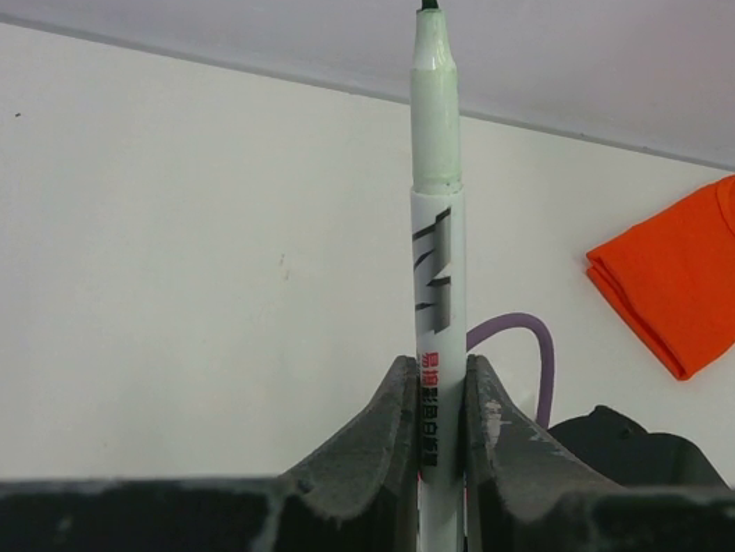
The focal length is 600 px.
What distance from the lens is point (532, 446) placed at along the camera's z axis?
0.09 m

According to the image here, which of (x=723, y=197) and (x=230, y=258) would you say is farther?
(x=723, y=197)

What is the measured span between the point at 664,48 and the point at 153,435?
633 millimetres

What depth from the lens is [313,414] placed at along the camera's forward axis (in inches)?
17.33

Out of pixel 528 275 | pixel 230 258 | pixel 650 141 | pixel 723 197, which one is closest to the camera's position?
pixel 230 258

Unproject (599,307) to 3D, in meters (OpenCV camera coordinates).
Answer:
(0.222, 0.030, 0.551)

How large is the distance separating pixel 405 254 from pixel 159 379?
228mm

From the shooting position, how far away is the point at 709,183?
27.91 inches

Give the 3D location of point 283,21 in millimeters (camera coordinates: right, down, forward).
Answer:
(-84, -261, 642)

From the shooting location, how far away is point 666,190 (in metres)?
0.68

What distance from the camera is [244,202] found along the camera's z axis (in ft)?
1.80

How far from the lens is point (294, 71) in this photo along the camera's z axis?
2.236 feet

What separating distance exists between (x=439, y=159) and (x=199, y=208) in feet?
1.51

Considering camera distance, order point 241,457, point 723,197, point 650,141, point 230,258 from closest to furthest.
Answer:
point 241,457, point 230,258, point 723,197, point 650,141

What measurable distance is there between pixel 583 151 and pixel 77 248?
53.3 centimetres

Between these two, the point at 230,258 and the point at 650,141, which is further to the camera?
the point at 650,141

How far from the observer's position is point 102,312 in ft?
1.51

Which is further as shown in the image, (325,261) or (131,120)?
(131,120)

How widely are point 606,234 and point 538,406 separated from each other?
0.24 m

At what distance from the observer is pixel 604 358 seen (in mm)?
515

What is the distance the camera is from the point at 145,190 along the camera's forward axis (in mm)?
536

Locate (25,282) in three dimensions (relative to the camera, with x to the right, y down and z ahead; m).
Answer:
(-0.242, 0.005, 0.466)

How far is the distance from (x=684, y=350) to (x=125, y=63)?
0.60 m
